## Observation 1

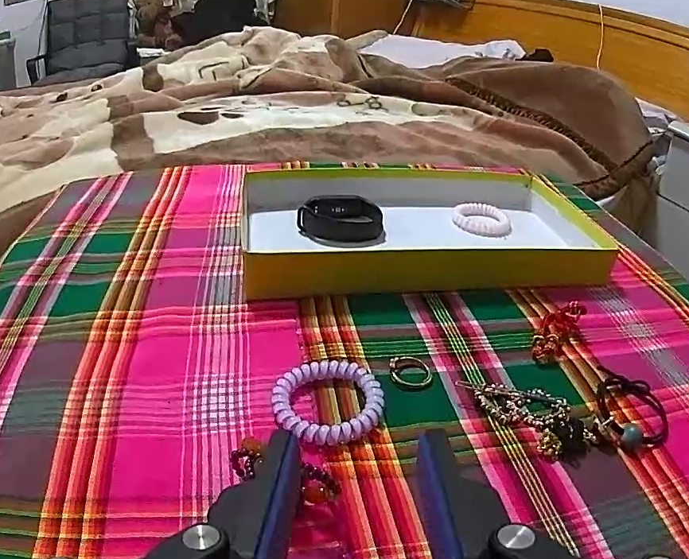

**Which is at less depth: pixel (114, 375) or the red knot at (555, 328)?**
pixel (114, 375)

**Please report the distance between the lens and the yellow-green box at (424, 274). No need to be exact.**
317 millimeters

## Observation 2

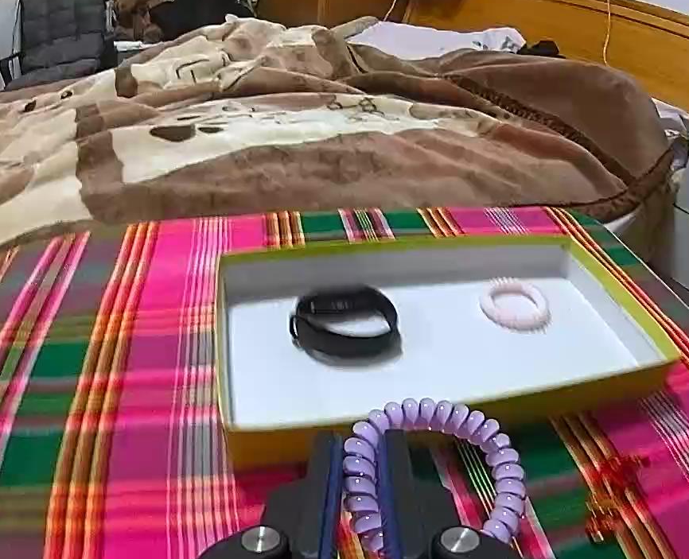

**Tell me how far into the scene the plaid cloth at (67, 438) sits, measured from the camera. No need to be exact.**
227 millimeters

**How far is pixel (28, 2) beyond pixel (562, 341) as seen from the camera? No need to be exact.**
1423 millimeters

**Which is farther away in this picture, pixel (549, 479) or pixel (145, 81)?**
pixel (145, 81)

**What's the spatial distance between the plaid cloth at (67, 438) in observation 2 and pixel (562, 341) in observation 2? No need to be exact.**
321 millimeters

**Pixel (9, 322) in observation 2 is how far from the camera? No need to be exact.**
299 millimeters

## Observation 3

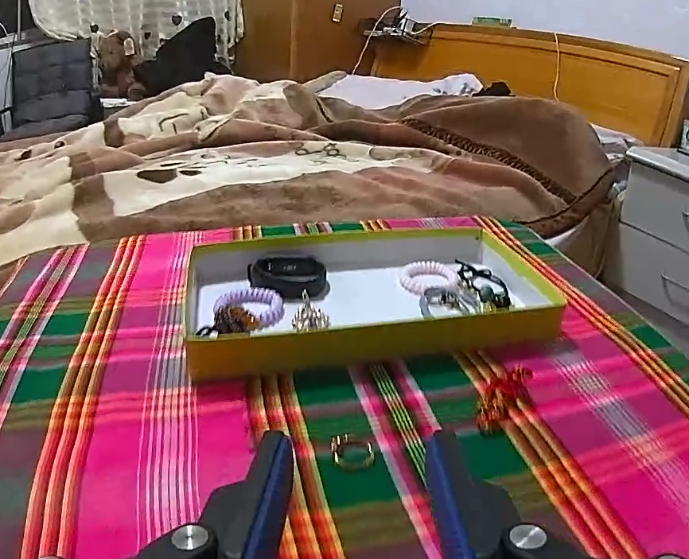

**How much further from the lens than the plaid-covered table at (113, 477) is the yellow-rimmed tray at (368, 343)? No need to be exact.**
94 millimeters

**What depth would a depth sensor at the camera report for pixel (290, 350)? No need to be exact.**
307 millimeters

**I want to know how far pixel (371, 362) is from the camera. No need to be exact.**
329 millimeters

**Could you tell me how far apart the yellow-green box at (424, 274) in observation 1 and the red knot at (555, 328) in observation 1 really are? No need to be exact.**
93 millimeters

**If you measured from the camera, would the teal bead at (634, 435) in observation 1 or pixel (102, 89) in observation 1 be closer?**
the teal bead at (634, 435) in observation 1

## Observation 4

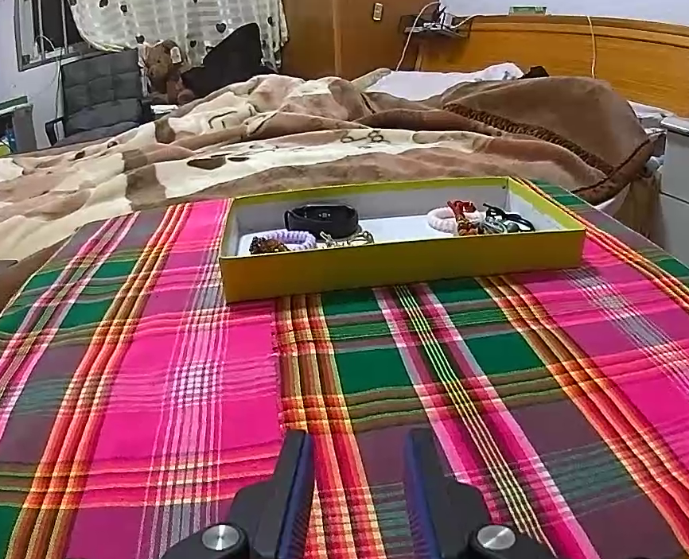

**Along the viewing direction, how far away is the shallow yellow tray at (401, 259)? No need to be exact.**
342 millimeters

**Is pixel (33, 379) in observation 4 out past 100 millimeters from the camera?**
yes

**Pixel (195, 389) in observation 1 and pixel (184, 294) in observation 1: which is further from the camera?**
pixel (184, 294) in observation 1

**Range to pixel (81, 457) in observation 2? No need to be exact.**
218 millimeters

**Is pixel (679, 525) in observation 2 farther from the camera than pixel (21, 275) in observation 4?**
no

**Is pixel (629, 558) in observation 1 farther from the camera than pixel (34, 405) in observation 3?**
no

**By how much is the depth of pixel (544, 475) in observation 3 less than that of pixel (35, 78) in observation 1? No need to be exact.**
1642 millimeters

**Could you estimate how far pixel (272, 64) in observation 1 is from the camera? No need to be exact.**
1321 millimeters

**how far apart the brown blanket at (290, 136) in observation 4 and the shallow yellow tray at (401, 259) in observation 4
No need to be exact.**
949 millimeters

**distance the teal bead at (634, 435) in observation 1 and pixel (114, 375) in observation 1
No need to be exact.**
274 millimeters

